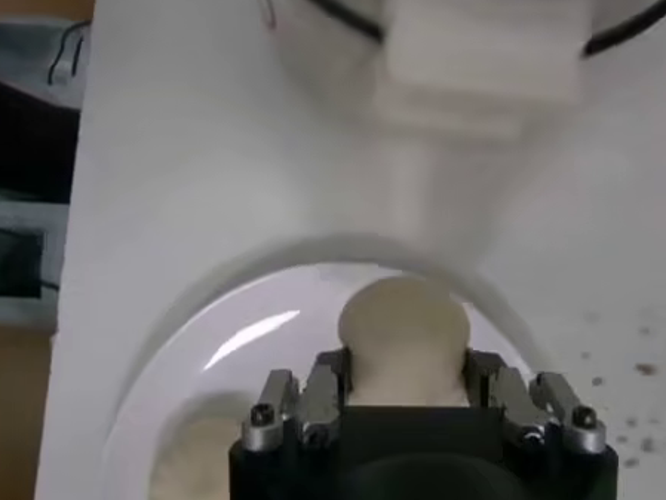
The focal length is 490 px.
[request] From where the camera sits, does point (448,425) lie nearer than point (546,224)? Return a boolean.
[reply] True
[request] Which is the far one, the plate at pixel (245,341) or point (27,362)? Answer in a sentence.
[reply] Of the plate at pixel (245,341) and point (27,362), the one farther from the camera is point (27,362).
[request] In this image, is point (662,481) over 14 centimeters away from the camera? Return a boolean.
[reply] True
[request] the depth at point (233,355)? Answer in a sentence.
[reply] From where the picture was taken, point (233,355) is about 35.5 centimeters away.
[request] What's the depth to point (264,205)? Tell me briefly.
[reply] The range from the camera to point (264,205) is 38.4 centimeters.
